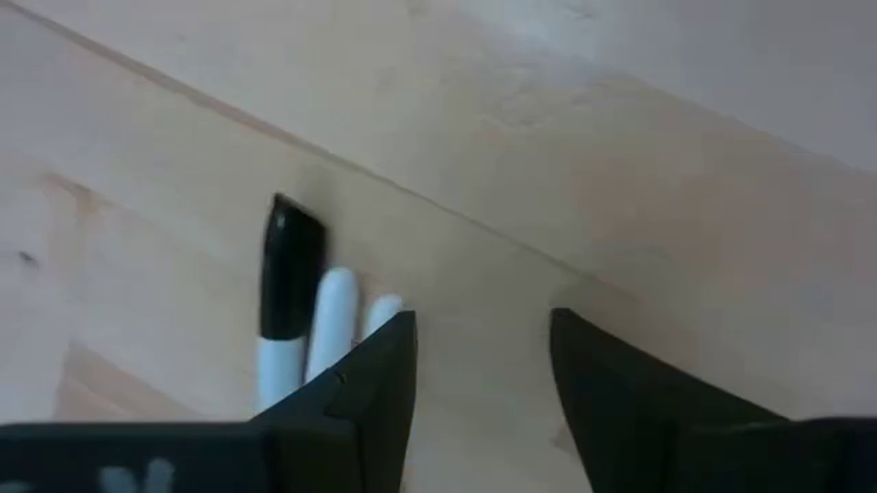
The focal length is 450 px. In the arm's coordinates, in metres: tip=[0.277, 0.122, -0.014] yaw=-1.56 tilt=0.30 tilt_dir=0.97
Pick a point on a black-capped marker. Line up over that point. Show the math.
Black-capped marker: pixel (287, 286)
Going straight down, the gripper lands at: (486, 316)
Error right in the image ≈ -0.051 m
Error up in the image ≈ 0.008 m
Image right, in the arm's axes = (cos(yaw), sin(yaw)) = (cos(-1.56), sin(-1.56)) = (0.011, -1.000)
Image up, in the arm's axes = (-sin(yaw), cos(yaw)) = (1.000, 0.011)
Move = error right × image right + error up × image up = -0.051 × (0.011, -1.000) + 0.008 × (1.000, 0.011) = (0.007, 0.051) m
Target = tip + move = (0.277, 0.122) + (0.007, 0.051) = (0.284, 0.173) m
Length of the move = √(0.007² + 0.051²) = 0.051 m
Lined up before moving (within 0.02 m)? 0.051 ≥ 0.02, so no
